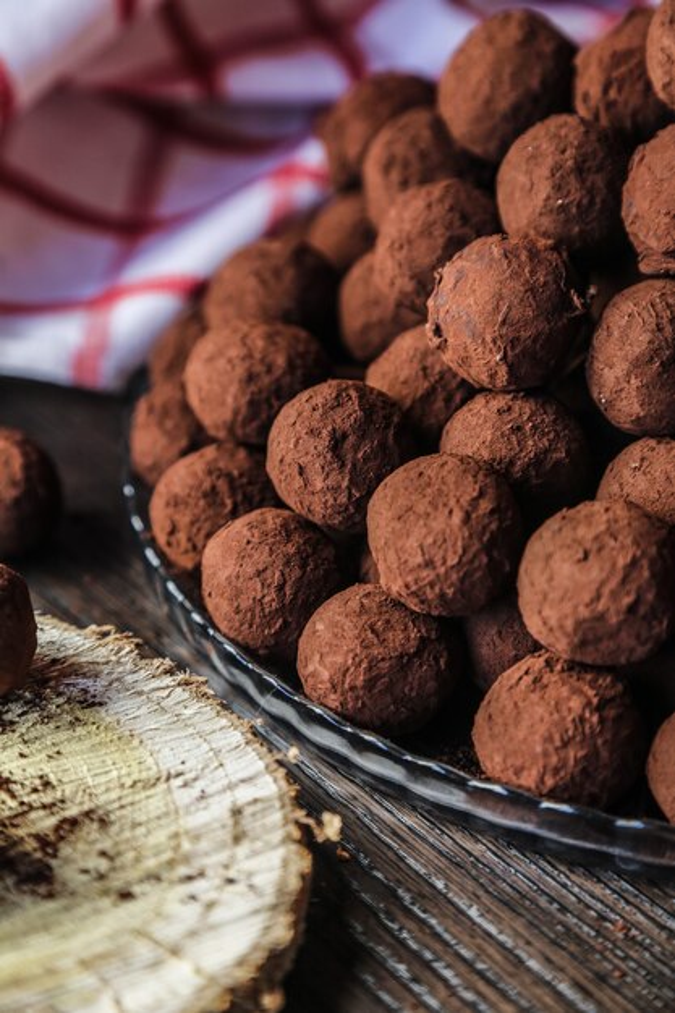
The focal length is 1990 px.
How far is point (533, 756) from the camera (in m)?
0.323
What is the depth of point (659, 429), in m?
0.343
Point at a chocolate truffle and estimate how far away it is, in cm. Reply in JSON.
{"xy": [560, 732], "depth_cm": 32.2}
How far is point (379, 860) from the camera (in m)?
0.336
